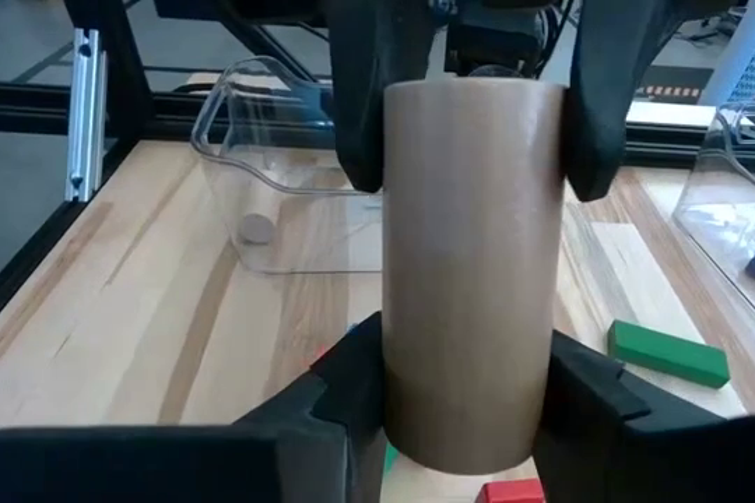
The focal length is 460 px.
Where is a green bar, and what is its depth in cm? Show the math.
Position in the image: (659, 351)
Edge pixels: (663, 372), (673, 337)
Span in pixels = √((673 − 663)² + (372 − 337)²) = 36 px
True span ≈ 2.5 cm
Distance = focal length × true span ÷ span in pixels = 460 × 2.5 ÷ 36 = 31.9 cm
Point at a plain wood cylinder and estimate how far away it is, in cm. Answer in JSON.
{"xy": [473, 172], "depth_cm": 6.3}
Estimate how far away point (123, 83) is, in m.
0.427
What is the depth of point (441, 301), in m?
0.069
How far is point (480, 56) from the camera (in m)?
0.425
